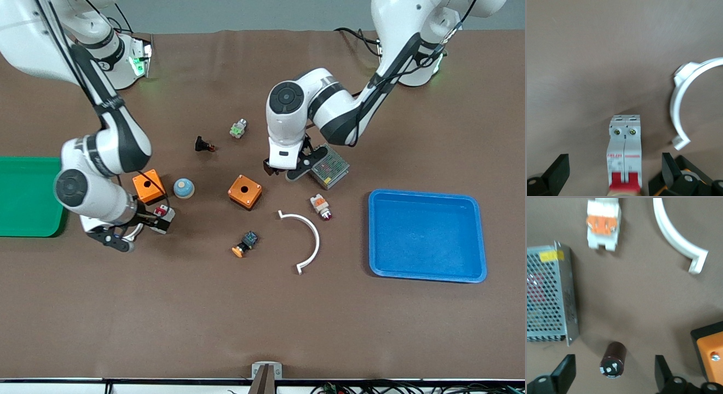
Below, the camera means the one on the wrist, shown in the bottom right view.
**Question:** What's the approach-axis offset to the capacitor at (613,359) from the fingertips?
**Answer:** 1.2 inches.

